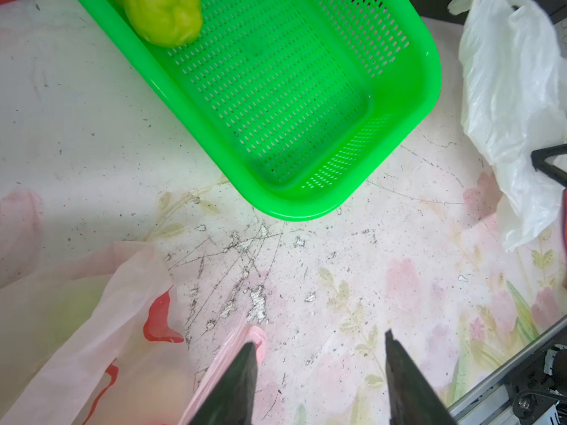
How far does the hand have to reach forward to get level with the white plastic bag @ (529, 90) (centimetres)? 28.7 centimeters
How much lateral travel brings the tool tip in line with the white plastic bag @ (529, 90) (centimetres)? 24.8 centimeters to the right
How much does the wrist need to advance for the fingertips to be even with the basket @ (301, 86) (centimetres)? 31.3 centimeters
Which way should the end effector shift to line up with the basket, left or right? left
Vertically, in the tool's frame, how far is it from the tool tip's line to the basket (centimetres)? 5.0 centimeters up
In the wrist camera's image, what's the vertical gap between the white plastic bag @ (529, 90) and the gripper's pointing direction (centimetres)? 4.9 centimeters up
